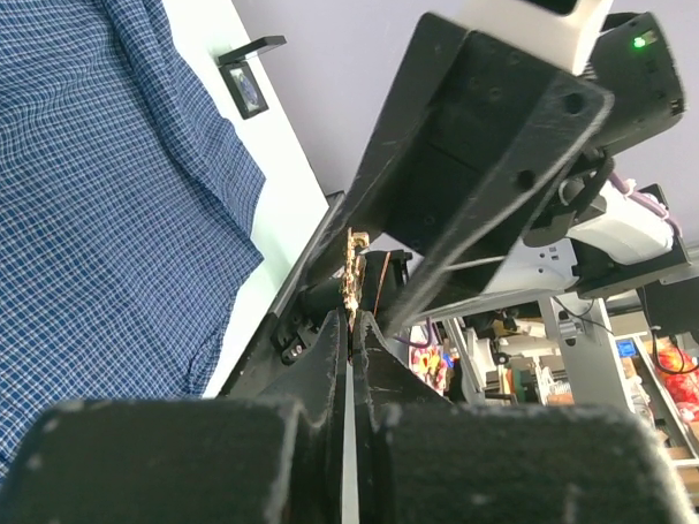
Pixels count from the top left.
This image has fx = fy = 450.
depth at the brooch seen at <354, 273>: 15.0 cm.
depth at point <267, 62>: 74.1 cm.
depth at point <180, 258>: 40.9 cm.
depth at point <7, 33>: 31.2 cm.
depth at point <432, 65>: 18.6 cm.
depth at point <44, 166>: 31.3 cm.
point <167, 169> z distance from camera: 42.4 cm.
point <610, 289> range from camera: 48.8 cm.
